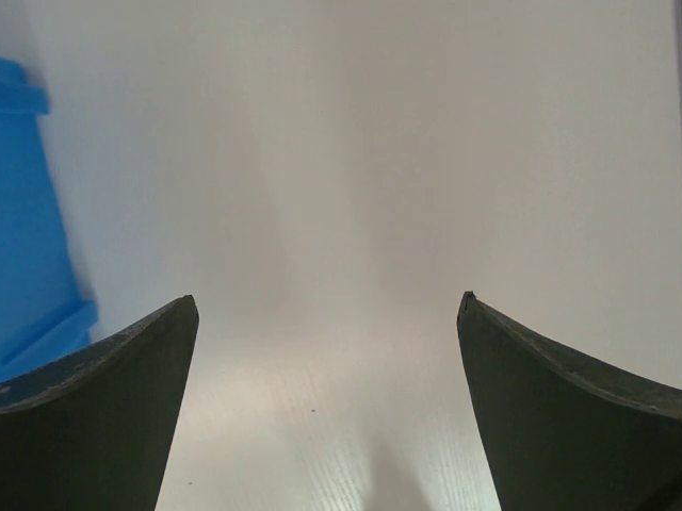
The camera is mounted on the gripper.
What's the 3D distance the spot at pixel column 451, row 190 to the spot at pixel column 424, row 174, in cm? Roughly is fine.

Around 2 centimetres

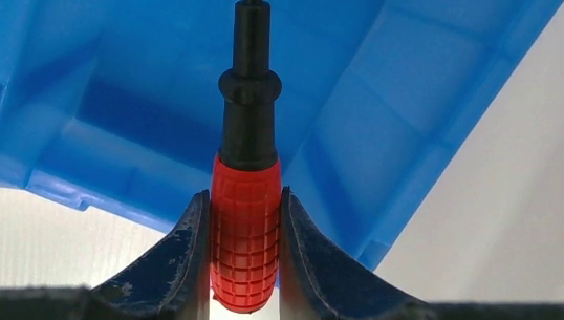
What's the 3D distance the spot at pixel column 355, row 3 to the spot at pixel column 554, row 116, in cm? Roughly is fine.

Around 14 centimetres

